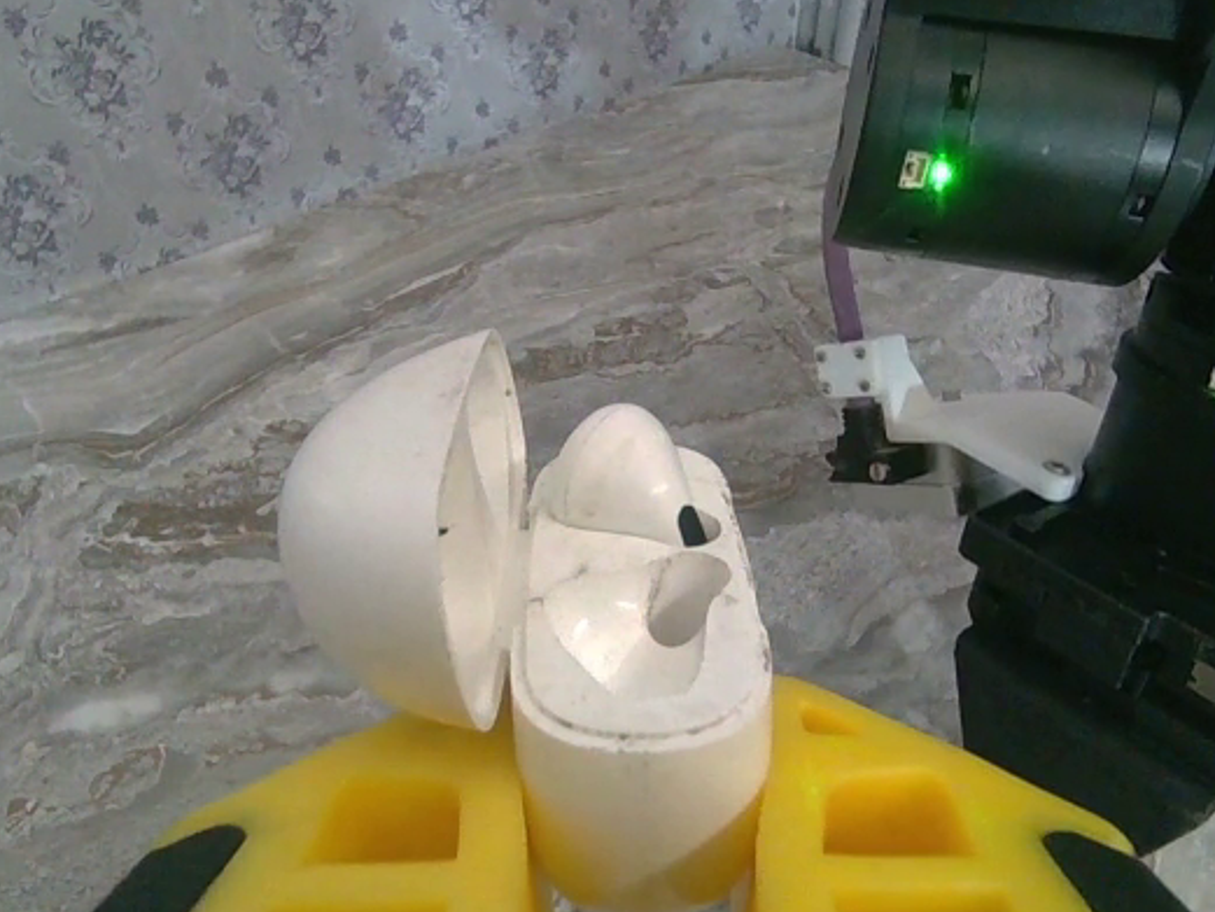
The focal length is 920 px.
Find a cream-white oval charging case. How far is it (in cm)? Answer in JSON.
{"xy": [623, 612], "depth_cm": 7.5}
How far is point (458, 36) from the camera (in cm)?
59.6
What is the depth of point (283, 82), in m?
0.528
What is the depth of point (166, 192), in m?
0.511
